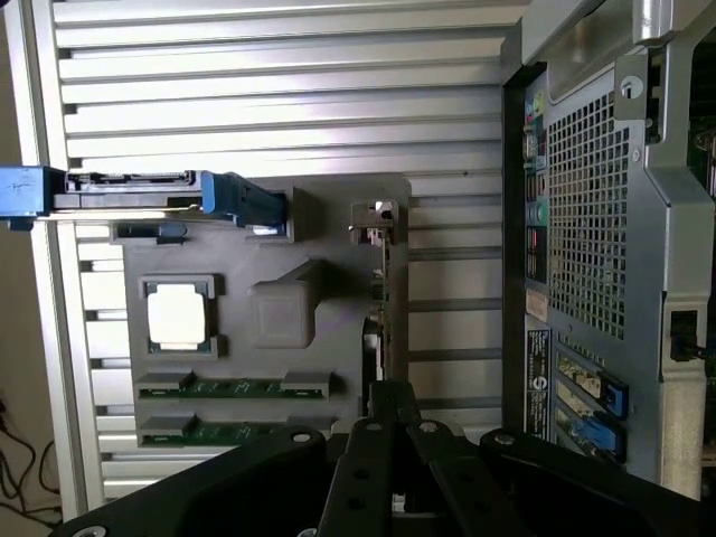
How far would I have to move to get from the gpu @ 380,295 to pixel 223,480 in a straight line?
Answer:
Just about 177 mm.
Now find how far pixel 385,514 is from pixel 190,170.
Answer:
It comes to 152 mm.
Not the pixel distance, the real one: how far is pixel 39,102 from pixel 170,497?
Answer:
It comes to 373 mm.
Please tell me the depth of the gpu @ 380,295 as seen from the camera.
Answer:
Roughly 257 mm from the viewpoint.
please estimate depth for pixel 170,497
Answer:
Roughly 80 mm.
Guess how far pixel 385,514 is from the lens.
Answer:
About 73 mm.
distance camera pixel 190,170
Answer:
Roughly 179 mm from the viewpoint.
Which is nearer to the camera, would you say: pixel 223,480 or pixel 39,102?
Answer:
Should be pixel 223,480.
